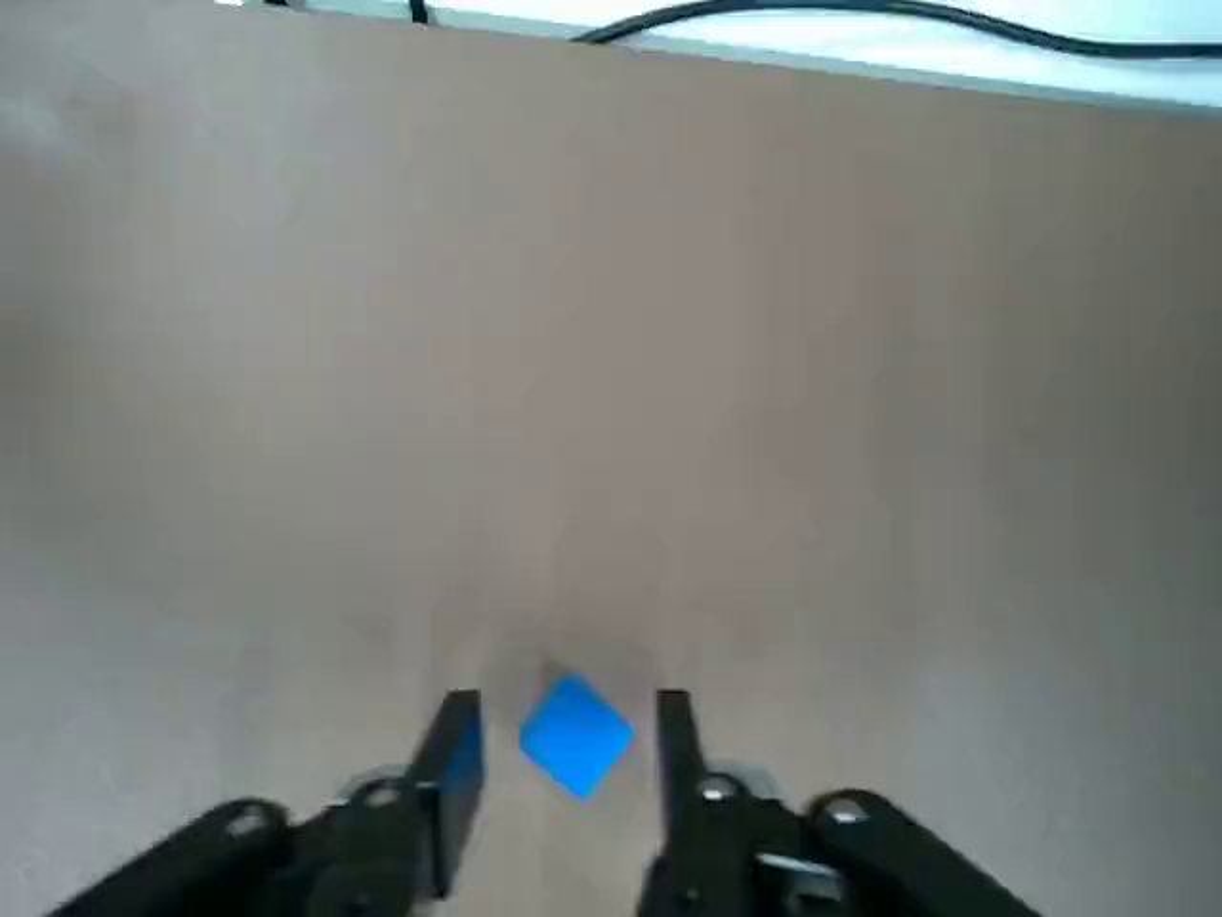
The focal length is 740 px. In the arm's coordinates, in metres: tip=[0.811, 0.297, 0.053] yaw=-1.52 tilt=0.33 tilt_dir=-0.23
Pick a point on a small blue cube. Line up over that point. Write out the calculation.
Small blue cube: pixel (575, 734)
Spot straight below the gripper: (567, 700)
Offset right in the picture ≈ 0.003 m
Offset up in the picture ≈ -0.008 m
Picture right, in the arm's axes = (cos(yaw), sin(yaw)) = (cos(-1.52), sin(-1.52)) = (0.051, -0.999)
Picture up, in the arm's axes = (-sin(yaw), cos(yaw)) = (0.999, 0.051)
Move = offset right × picture right + offset up × picture up = 0.003 × (0.051, -0.999) + (-0.008) × (0.999, 0.051) = (-0.008, -0.003) m
New position = tip + move = (0.811, 0.297) + (-0.008, -0.003) = (0.803, 0.294) m
Distance to move = √((-0.008)² + (-0.003)²) = 0.009 m
Lined up before the move (within 0.02 m)? 0.009 < 0.02, so yes
